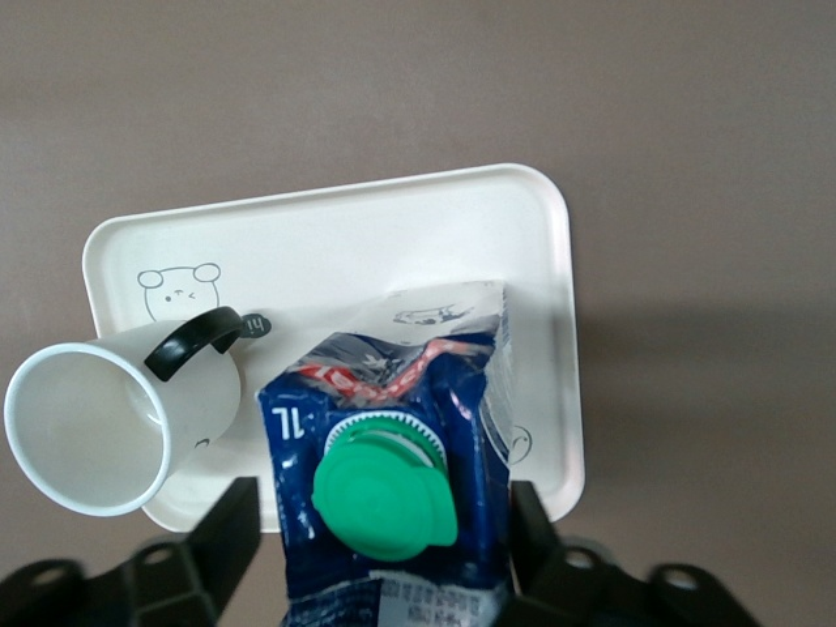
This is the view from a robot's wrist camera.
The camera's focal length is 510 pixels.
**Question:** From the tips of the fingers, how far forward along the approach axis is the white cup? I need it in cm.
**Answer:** 14.6

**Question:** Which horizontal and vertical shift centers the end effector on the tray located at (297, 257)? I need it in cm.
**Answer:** 6.5 to the left, 7.7 up

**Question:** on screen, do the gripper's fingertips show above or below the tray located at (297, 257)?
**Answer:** below

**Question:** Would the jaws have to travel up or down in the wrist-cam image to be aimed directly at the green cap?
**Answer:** up

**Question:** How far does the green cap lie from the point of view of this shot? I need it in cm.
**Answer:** 11.3

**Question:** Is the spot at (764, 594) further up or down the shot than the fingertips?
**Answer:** down

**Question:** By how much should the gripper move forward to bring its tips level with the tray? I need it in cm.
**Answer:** 16.3

